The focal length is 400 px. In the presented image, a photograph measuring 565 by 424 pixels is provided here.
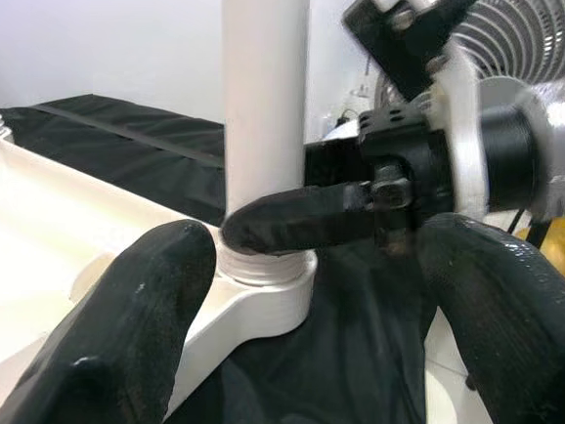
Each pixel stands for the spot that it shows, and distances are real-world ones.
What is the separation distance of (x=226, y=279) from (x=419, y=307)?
0.116m

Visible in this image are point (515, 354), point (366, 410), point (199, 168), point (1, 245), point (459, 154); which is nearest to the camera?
point (515, 354)

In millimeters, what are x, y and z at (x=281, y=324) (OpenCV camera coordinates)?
(-1, 60, 208)

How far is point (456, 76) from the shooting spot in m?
0.133

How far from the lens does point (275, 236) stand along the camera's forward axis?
167mm

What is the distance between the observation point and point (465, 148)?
0.449 feet

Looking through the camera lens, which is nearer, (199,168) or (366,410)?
(366,410)

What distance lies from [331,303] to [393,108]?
0.121 metres

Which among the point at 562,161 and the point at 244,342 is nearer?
the point at 562,161

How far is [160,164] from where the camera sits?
42.3cm

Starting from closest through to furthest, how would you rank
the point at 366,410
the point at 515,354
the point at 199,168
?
the point at 515,354 → the point at 366,410 → the point at 199,168

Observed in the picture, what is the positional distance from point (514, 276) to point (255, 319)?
151 millimetres

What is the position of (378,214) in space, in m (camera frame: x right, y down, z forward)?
(0.036, 0.001, 0.149)

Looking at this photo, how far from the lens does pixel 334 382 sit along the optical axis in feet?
0.613

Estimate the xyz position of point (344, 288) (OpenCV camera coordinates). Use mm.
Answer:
(38, 48, 245)

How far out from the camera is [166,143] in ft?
1.571

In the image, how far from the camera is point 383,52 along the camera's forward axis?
0.142 m

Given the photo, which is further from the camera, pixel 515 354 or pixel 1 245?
pixel 1 245

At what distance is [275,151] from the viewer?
166 mm

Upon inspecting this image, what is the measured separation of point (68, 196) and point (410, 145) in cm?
23.6

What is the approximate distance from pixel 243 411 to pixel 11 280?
0.154 metres

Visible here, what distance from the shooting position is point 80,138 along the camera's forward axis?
0.483m

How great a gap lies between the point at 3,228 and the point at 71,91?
1.213ft
